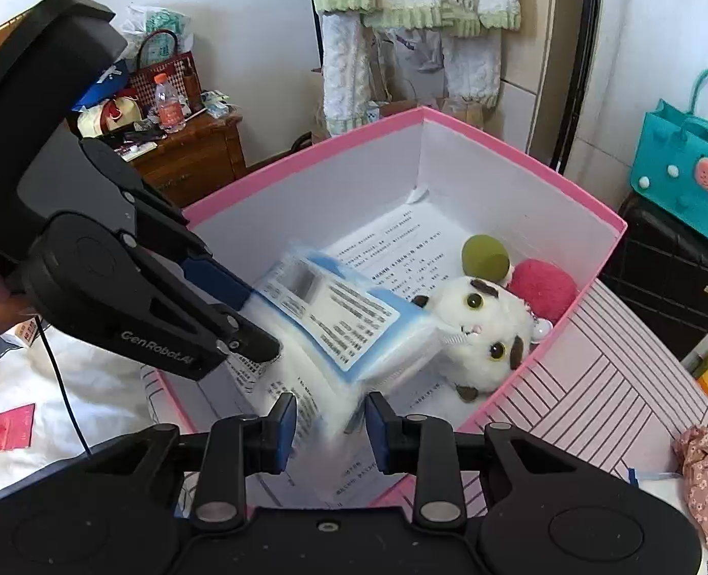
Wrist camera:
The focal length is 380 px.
Is it the case that pixel (x=283, y=66) lies farther from the camera than pixel (x=195, y=278)? Answer yes or no.
=> yes
Is it the case that pixel (x=508, y=279) lies farther from the camera than pixel (x=317, y=347)? Answer yes or no.
=> yes
Is it the case that pixel (x=641, y=439) lies farther from the camera than pixel (x=221, y=60)? Answer yes or no.
=> no
Need depth of pixel (x=237, y=439) from the camera. Tell me briefly.
=> It's about 80 millimetres away.
What is the Euclidean distance between pixel (x=317, y=347) and pixel (x=508, y=279)? Tell me briefly.
=> Just about 214 millimetres.
